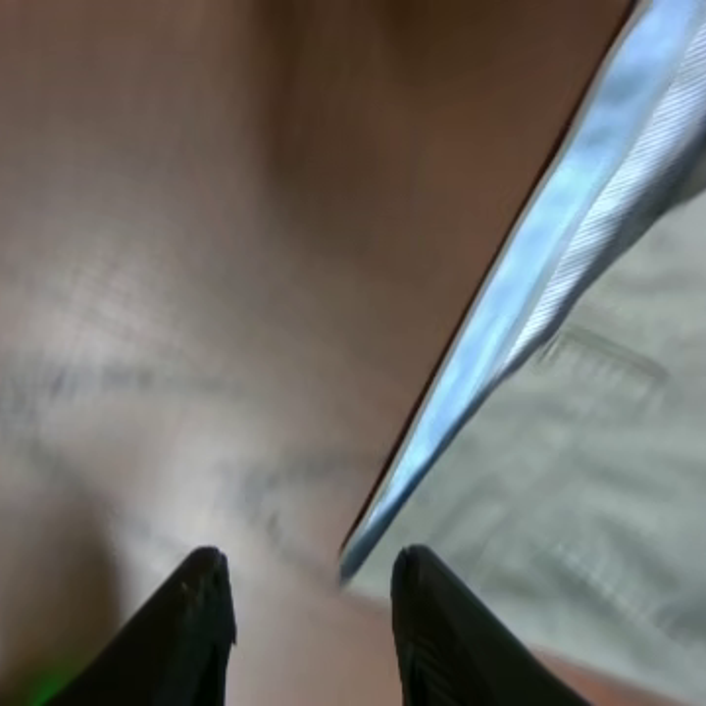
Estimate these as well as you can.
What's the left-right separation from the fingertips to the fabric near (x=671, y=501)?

right 5.5 inches

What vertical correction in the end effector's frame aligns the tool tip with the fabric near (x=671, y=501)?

down 3.4 inches

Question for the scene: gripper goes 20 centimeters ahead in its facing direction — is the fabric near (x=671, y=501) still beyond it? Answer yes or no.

no

